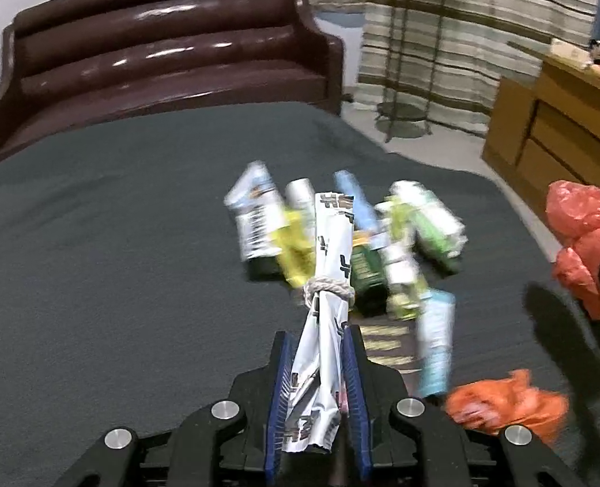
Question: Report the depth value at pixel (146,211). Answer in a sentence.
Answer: The range from the camera to pixel (146,211) is 0.286 m.

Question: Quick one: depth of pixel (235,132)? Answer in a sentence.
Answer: Along the camera's viewing axis, pixel (235,132) is 0.462 m out.

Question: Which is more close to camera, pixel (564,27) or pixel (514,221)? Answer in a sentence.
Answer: Of pixel (564,27) and pixel (514,221), the one in front from the camera's view is pixel (514,221).

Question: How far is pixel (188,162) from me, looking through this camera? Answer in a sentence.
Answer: From where the picture was taken, pixel (188,162) is about 0.391 m away.

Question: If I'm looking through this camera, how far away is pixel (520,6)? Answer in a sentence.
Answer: Pixel (520,6) sits 1.307 m from the camera.

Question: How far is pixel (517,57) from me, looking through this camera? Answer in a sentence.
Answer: Relative to the camera, pixel (517,57) sits at a depth of 1.485 m.

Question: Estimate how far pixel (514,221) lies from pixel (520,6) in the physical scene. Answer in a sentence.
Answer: Pixel (514,221) lies at a distance from pixel (520,6) of about 1.898 m.

